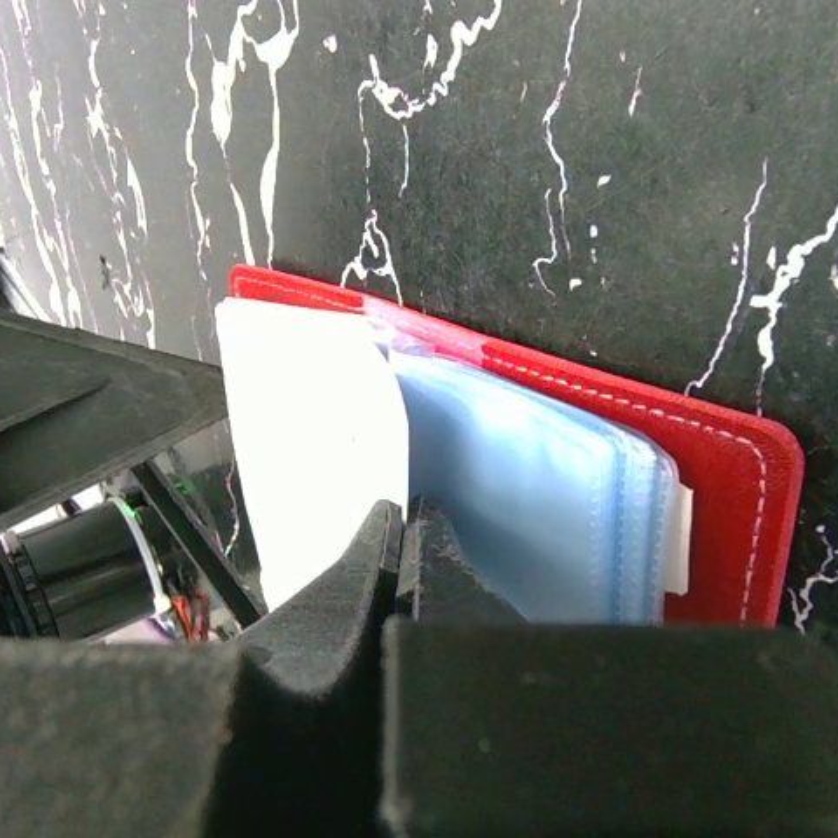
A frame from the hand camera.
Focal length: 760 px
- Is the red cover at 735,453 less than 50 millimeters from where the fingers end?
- no
